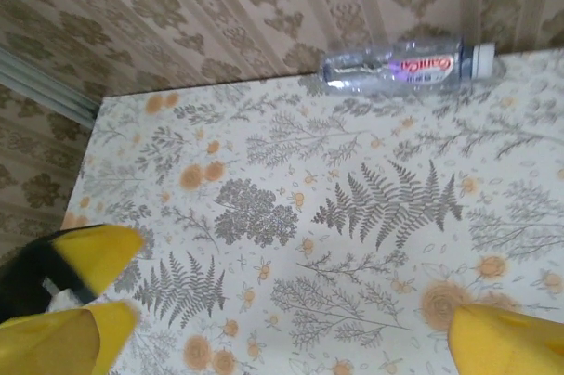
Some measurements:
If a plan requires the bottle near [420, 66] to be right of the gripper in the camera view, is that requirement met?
Yes.

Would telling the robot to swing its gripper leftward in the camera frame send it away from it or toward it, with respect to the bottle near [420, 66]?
Away from it.

